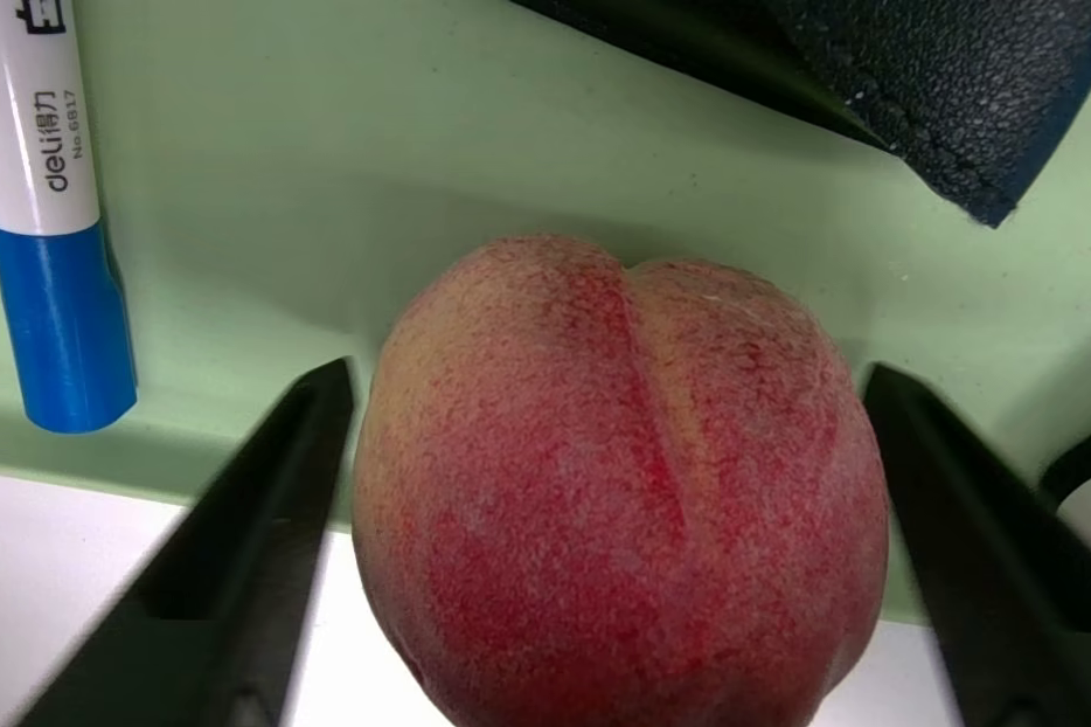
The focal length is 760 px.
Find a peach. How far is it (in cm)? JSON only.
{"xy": [623, 527], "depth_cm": 7.0}
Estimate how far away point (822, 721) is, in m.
0.19
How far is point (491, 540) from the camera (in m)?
0.07
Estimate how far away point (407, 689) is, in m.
0.20
